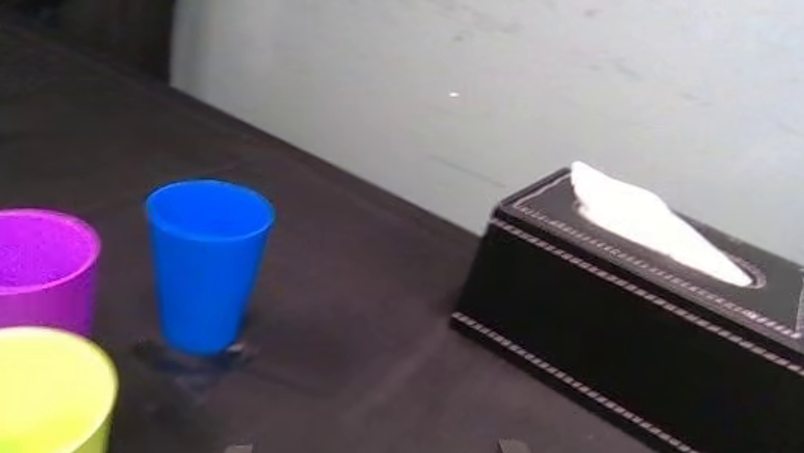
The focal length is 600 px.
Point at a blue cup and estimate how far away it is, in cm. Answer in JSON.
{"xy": [208, 224], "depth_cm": 35.1}
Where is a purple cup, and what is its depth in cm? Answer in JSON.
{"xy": [15, 268], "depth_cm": 28.2}
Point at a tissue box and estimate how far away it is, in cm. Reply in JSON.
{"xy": [699, 363], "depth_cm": 31.3}
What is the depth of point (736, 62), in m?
0.580
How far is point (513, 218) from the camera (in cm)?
35.3
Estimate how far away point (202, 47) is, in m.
1.034
